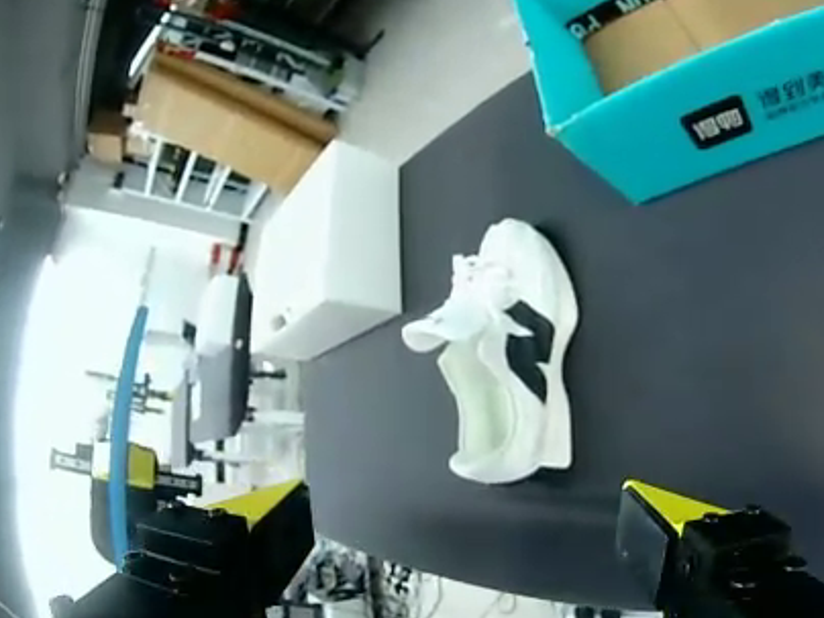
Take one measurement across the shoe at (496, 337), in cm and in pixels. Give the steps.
Actual size ≈ 23.3 cm
Edge pixels: (468, 258), (544, 467)
Size in pixels = √((544 − 468)² + (467 − 258)²) = 222 px
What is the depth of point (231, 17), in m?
2.373
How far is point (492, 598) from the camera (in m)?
1.386
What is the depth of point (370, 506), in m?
0.689
